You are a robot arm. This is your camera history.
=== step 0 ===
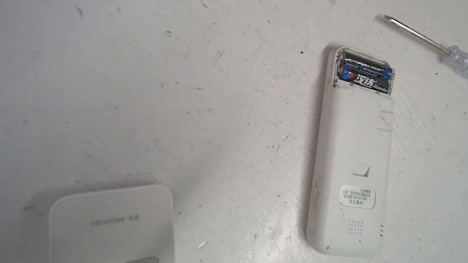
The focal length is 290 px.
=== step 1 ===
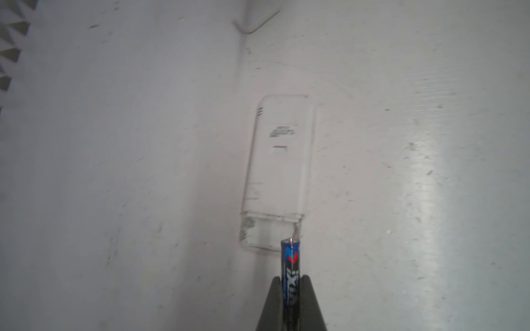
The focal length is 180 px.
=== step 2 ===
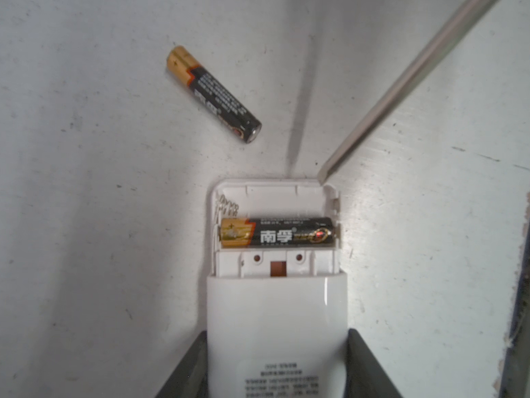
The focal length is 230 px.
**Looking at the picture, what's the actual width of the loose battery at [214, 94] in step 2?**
1.1 cm

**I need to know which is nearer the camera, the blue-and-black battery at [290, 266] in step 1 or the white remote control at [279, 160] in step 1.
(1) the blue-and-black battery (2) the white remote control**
1

